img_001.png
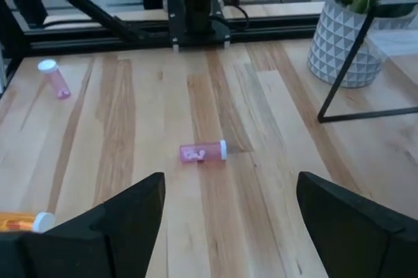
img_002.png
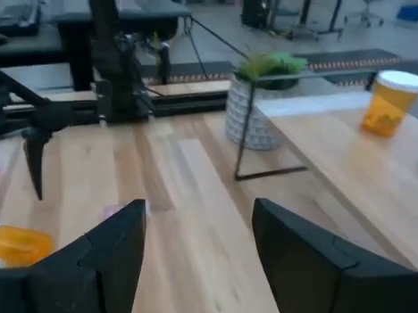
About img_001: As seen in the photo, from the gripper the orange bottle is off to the left.
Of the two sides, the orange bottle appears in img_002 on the right.
